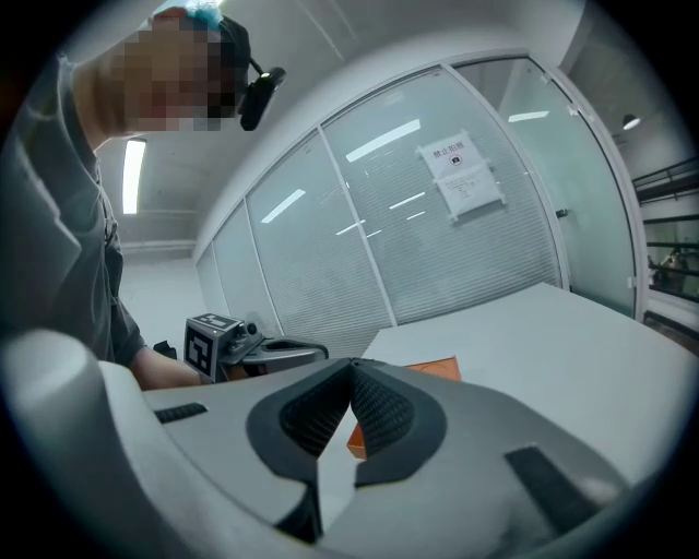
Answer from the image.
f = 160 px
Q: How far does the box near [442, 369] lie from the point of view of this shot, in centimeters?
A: Around 37.1cm.
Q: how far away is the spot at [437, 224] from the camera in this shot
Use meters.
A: Close to 0.850m.
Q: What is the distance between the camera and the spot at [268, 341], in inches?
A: Maybe 8.9in.
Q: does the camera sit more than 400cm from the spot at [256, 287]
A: nope
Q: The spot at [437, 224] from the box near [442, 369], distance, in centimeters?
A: They're about 76.9cm apart.
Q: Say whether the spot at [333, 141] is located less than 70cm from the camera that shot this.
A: nope
